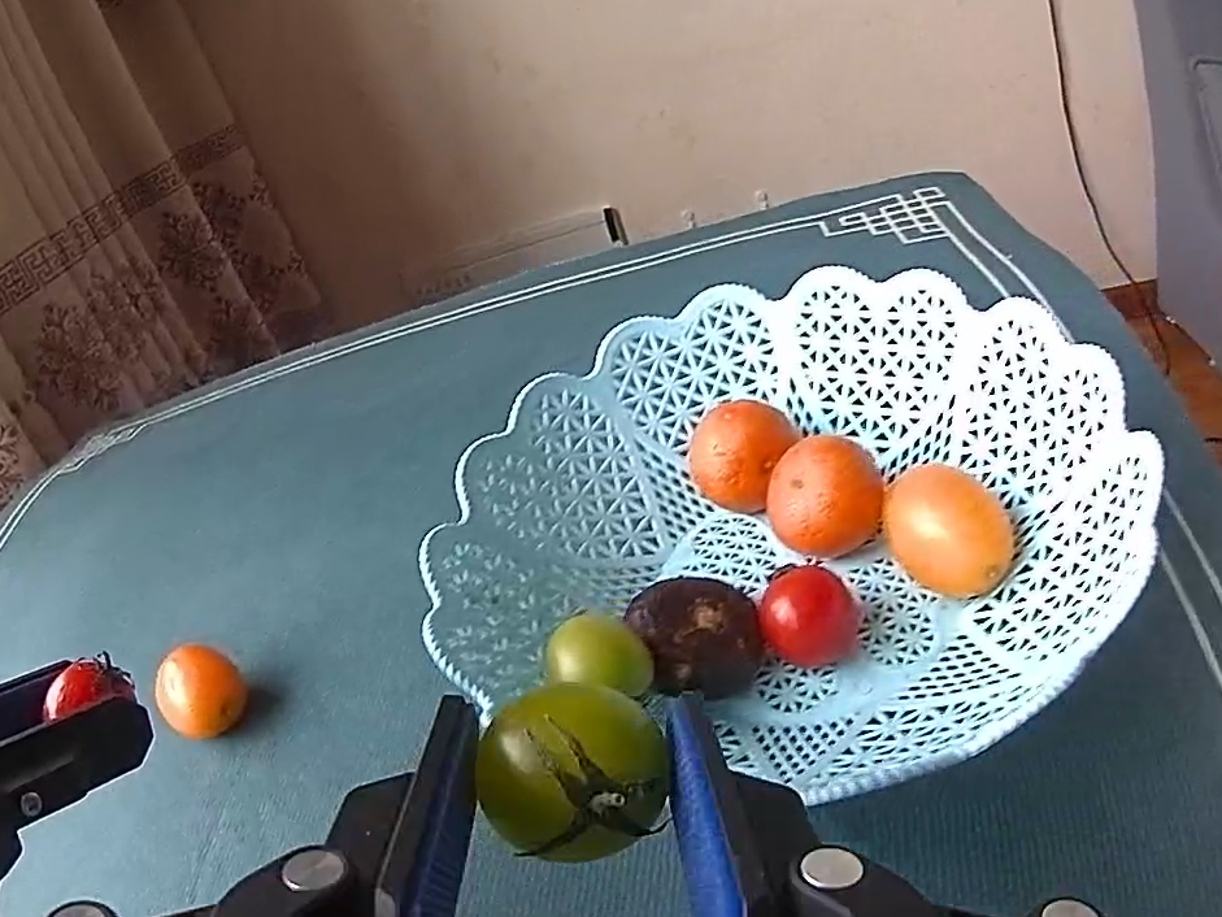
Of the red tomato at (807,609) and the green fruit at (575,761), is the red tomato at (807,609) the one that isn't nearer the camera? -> yes
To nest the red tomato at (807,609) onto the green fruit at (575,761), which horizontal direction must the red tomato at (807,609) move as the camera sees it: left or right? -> left
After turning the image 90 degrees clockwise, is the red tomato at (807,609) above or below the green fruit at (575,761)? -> below
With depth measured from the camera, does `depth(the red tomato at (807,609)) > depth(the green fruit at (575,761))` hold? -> yes
